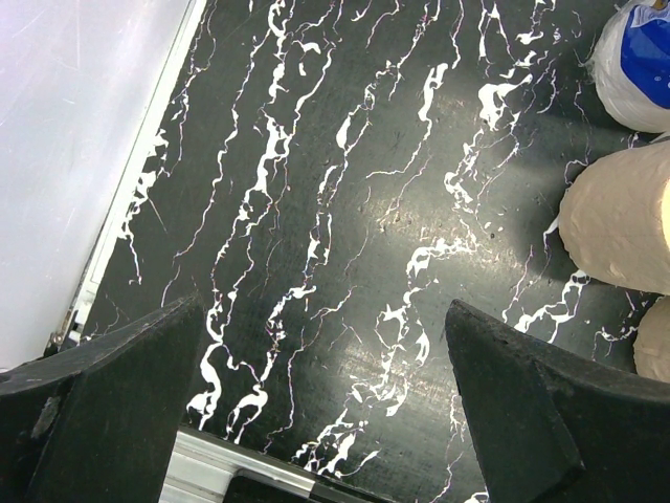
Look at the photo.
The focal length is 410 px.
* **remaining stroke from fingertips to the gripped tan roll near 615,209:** 126 mm.
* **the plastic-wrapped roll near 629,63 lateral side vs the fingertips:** Right.
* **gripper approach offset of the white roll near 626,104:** 215 mm.
